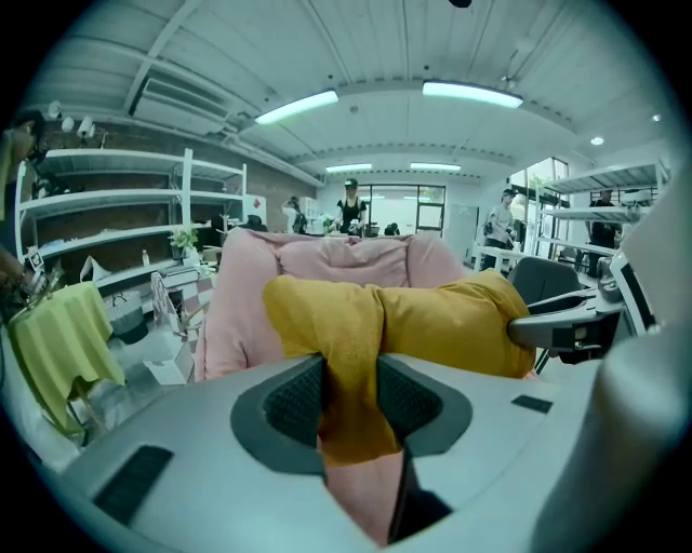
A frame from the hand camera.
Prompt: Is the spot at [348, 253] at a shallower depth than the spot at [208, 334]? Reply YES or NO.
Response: NO

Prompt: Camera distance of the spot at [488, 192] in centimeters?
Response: The camera is 381 centimetres from the spot at [488, 192].

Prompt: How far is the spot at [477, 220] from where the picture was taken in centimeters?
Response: The spot at [477, 220] sits about 421 centimetres away.

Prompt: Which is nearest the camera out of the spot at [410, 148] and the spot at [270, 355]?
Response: The spot at [270, 355] is closer to the camera.

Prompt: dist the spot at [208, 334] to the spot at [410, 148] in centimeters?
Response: It's about 443 centimetres.

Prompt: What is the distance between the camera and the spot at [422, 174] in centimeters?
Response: About 443 centimetres from the camera.

